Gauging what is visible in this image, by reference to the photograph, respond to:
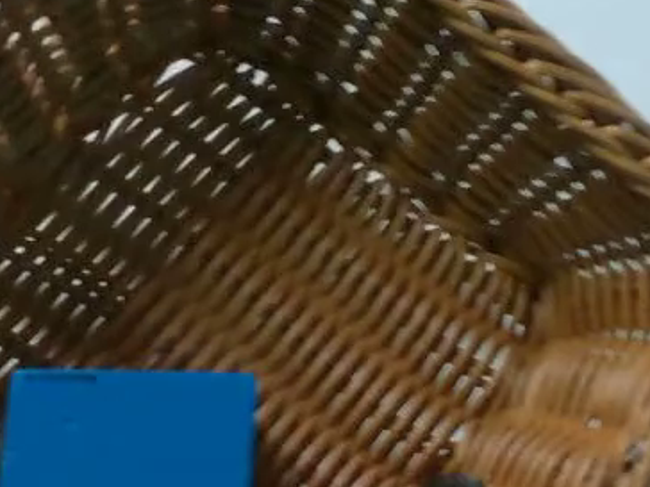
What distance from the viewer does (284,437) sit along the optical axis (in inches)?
13.71

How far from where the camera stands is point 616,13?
0.51 metres

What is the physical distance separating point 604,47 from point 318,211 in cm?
20.1

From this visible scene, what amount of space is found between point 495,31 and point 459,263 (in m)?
0.11

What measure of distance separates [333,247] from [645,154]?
128mm

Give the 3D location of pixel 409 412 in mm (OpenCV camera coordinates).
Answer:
(28, 56, 355)

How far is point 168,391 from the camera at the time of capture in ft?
0.84

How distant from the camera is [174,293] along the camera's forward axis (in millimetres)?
359

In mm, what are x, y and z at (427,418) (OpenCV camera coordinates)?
(34, 58, 356)

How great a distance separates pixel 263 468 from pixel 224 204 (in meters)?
0.09

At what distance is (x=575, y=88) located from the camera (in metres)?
0.28

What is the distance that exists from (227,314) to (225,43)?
3.61 inches

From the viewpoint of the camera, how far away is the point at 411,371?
14.19 inches

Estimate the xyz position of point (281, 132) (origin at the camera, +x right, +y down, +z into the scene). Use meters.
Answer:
(-0.015, -0.039, 0.382)

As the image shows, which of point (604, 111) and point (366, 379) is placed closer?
point (604, 111)

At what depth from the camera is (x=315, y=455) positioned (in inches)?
13.68

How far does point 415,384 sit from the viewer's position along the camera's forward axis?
359mm

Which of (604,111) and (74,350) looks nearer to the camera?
(604,111)

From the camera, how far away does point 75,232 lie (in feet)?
1.18

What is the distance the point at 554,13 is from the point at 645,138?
0.25 m
